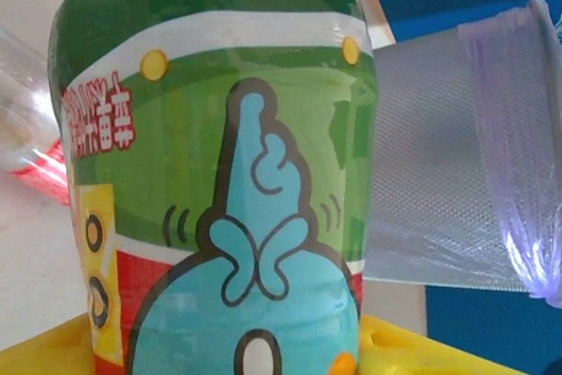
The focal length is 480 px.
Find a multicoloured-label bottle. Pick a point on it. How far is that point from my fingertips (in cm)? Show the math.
Where the fingertips would meet: pixel (229, 342), depth ≈ 9.4 cm
Multicoloured-label bottle: pixel (213, 75), depth ≈ 6.1 cm
Forward = object depth − fingertip depth = 6.1 − 9.4 = -3.3 cm
Right of the fingertips ≈ -0.3 cm
Down from the fingertips ≈ -4.6 cm
Straight-line distance = √(forward² + right² + down²) = √((-3.3)² + (-0.3)² + (-4.6)²) = 5.7 cm
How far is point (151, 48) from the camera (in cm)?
6.3
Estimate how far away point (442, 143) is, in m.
0.356
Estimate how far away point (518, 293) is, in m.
0.650
